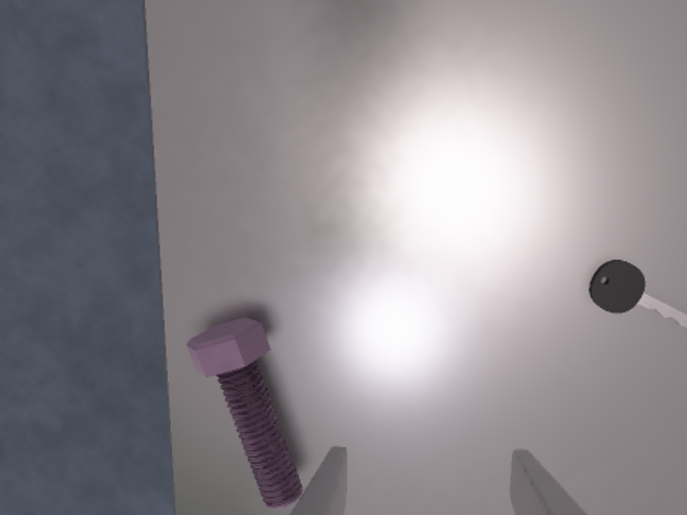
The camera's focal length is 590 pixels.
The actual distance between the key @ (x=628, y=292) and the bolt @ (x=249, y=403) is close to 18.6 cm.
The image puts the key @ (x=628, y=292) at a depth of 27.3 cm.
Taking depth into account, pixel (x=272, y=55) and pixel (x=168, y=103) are 5.0 cm apart.
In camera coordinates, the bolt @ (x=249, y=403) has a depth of 27.0 cm.
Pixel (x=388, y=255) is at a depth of 27.9 cm.
